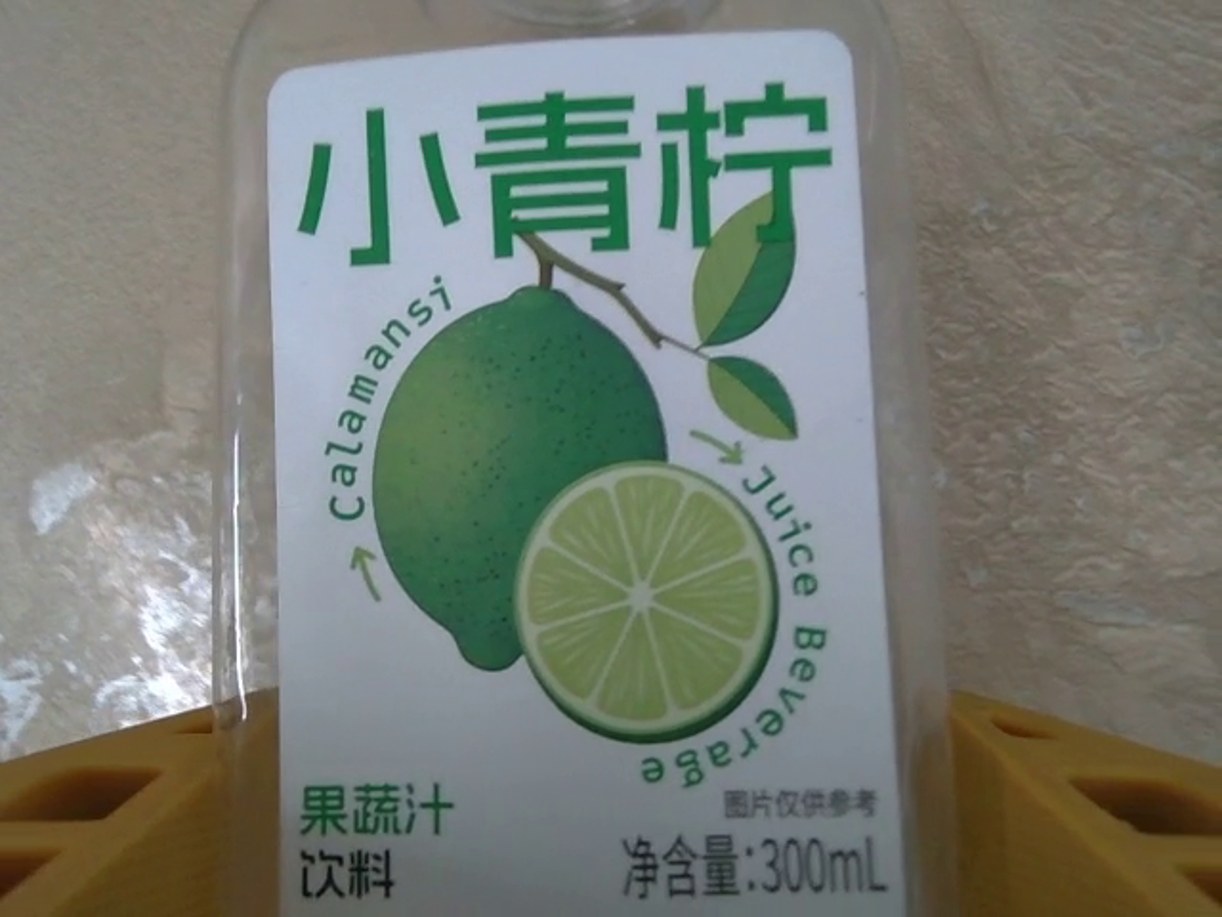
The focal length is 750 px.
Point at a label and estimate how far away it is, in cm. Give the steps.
Location: (587, 669)
Edges: (278, 483), (876, 473)
Size in the image = sqrt((876 - 278)^2 + (483 - 473)^2) = 598 px
Real size: about 5.2 cm
Distance = focal length * real size / size in the image = 750 * 5.2 / 598 = 6.5 cm
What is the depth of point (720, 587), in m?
0.063
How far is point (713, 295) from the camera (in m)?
0.065
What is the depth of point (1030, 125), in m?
0.104
